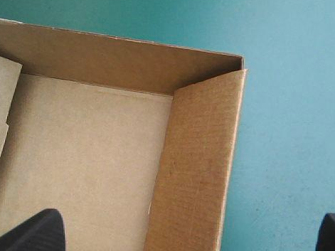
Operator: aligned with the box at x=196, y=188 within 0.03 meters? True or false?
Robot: False.
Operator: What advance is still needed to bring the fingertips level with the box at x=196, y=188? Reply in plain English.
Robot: To be level with the box at x=196, y=188, the gripper must still advance 12.9 centimeters.
